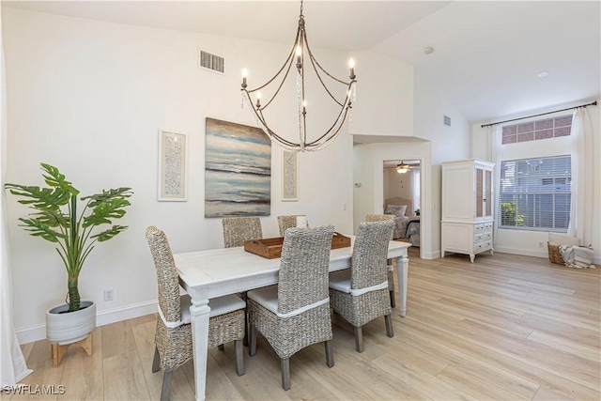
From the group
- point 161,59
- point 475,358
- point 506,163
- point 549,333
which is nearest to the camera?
point 475,358

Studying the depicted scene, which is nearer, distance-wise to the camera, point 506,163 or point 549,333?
point 549,333

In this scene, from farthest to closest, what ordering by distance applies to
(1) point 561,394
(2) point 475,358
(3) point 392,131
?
(3) point 392,131, (2) point 475,358, (1) point 561,394

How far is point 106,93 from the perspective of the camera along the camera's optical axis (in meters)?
2.61

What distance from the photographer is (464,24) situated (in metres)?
3.75

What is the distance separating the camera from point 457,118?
20.1ft

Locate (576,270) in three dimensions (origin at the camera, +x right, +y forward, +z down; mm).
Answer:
(4602, 4559, 1176)

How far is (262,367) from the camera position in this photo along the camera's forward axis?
6.49ft

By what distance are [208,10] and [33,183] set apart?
7.45 feet

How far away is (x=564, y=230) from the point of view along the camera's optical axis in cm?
539

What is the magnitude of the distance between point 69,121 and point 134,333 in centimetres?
199

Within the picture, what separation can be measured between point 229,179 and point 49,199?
1.69 m

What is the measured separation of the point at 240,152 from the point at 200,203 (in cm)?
79

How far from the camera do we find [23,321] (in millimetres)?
2283

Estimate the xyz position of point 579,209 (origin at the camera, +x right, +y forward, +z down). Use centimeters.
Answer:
(524, 512, 18)

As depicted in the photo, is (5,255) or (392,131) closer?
(5,255)

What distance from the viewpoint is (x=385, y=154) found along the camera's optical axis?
5.69 meters

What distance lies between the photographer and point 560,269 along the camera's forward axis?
4.62 m

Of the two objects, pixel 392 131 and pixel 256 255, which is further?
pixel 392 131

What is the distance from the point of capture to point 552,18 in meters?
3.49

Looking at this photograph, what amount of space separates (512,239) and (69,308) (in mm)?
7551

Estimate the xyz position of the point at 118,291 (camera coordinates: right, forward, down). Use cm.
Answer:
(-179, 269, 90)

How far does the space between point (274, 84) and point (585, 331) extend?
425 cm
